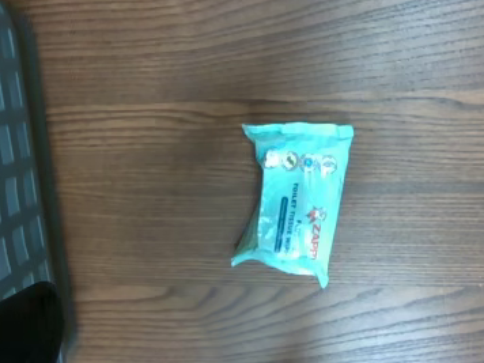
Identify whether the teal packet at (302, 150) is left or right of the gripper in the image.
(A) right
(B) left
(A) right
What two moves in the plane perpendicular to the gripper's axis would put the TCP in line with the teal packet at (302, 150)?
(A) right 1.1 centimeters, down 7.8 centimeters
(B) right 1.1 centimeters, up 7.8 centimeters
(A) right 1.1 centimeters, down 7.8 centimeters
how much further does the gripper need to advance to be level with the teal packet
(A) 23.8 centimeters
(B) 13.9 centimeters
(A) 23.8 centimeters
